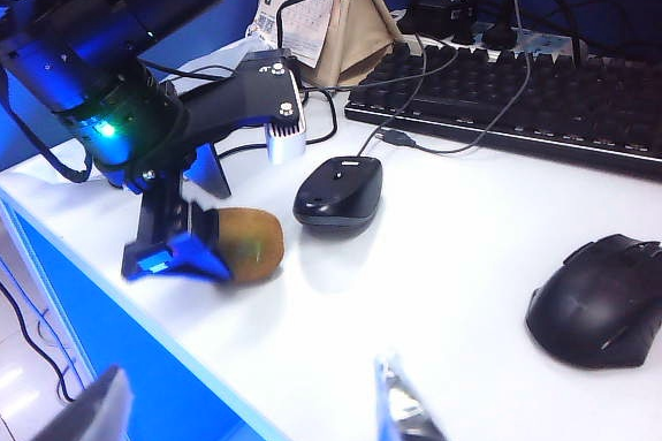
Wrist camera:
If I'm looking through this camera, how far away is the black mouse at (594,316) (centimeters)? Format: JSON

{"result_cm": 29.9}

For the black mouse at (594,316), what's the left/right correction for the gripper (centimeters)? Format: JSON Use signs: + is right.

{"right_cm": 17.3}

